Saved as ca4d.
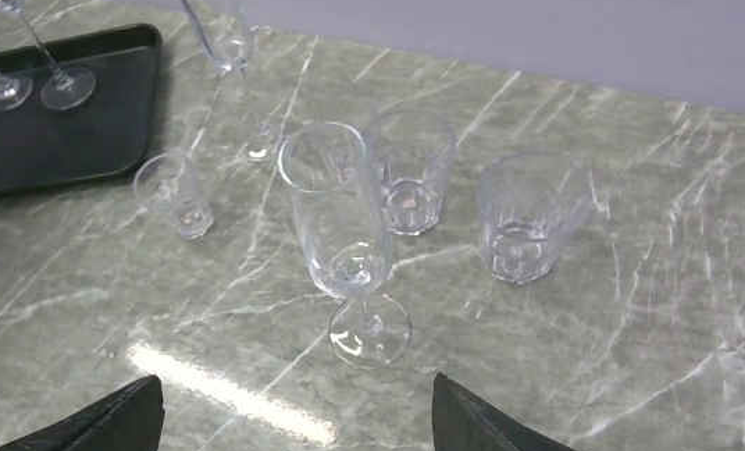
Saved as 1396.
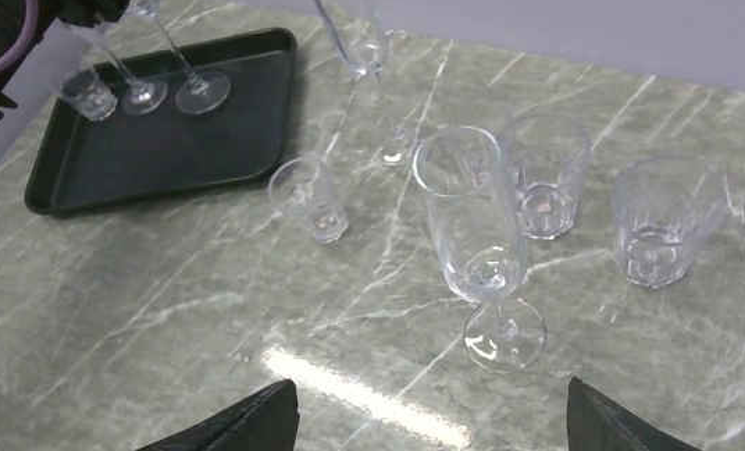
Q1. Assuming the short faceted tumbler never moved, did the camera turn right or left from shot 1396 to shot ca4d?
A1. Right

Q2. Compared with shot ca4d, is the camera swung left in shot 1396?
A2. Yes

